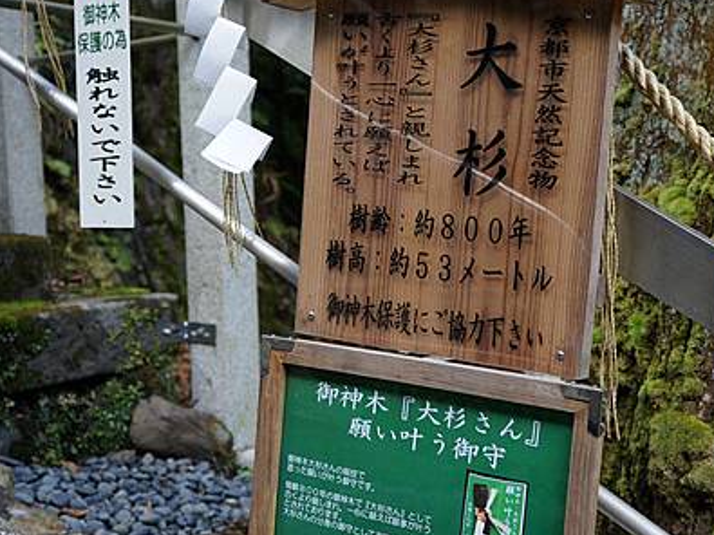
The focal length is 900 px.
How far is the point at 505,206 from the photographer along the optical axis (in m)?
1.28

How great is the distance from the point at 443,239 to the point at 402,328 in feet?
0.51

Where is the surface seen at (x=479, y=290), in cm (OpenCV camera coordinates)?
(18, 3, 131)

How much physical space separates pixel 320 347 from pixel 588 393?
0.45 meters

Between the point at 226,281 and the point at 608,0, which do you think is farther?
the point at 226,281

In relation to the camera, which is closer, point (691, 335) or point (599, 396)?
point (599, 396)

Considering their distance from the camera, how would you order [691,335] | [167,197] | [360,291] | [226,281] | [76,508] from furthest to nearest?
[167,197], [226,281], [76,508], [691,335], [360,291]

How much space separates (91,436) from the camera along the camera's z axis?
3.74 m

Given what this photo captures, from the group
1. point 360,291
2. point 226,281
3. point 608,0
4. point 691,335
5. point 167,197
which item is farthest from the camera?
point 167,197

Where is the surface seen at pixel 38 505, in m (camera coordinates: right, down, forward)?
(-1.09, 0.82, 3.15)

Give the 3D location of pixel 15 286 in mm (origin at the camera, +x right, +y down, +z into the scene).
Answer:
(-1405, 79, 3812)

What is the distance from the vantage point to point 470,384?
131cm

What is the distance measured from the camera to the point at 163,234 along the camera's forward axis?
6058 millimetres

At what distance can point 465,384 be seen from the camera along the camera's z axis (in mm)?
1314

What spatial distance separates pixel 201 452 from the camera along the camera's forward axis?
12.5 feet

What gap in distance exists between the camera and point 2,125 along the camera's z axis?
13.6 ft

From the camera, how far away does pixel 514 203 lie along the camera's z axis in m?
1.27

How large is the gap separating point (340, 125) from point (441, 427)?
0.50 meters

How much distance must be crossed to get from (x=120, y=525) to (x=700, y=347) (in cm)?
203

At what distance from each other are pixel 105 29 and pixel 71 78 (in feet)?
13.3

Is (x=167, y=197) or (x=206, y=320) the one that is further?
(x=167, y=197)

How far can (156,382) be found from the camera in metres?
3.98

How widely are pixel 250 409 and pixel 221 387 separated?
6.5 inches
